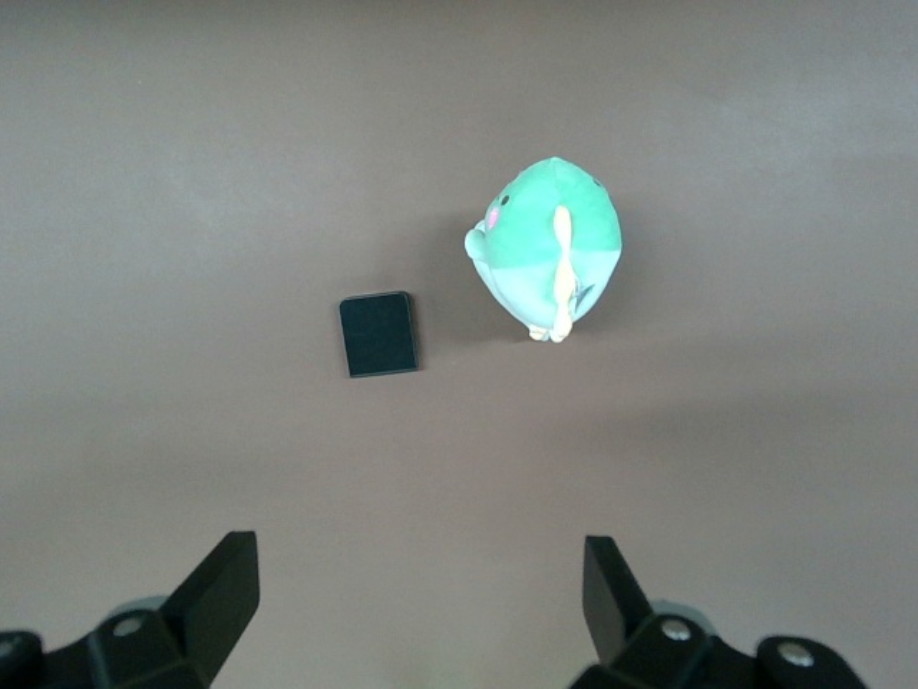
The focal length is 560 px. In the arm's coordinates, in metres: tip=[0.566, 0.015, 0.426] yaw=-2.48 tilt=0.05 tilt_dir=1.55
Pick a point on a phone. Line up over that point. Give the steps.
Phone: pixel (380, 332)
Going straight down, the gripper lands at: (460, 341)
Error right in the picture ~ -0.083 m
Error up in the picture ~ 0.012 m
Picture right, in the arm's axes = (cos(yaw), sin(yaw)) = (cos(-2.48), sin(-2.48)) = (-0.789, -0.614)
Picture up, in the arm's axes = (-sin(yaw), cos(yaw)) = (0.614, -0.789)
Move = error right * picture right + error up * picture up = -0.083 * (-0.789, -0.614) + 0.012 * (0.614, -0.789) = (0.073, 0.041) m
New position = tip + move = (0.566, 0.015) + (0.073, 0.041) = (0.639, 0.056) m
Distance to move = sqrt(0.073**2 + 0.041**2) = 0.084 m
Lined up before moving (within 0.02 m)? 0.084 >= 0.02, so no
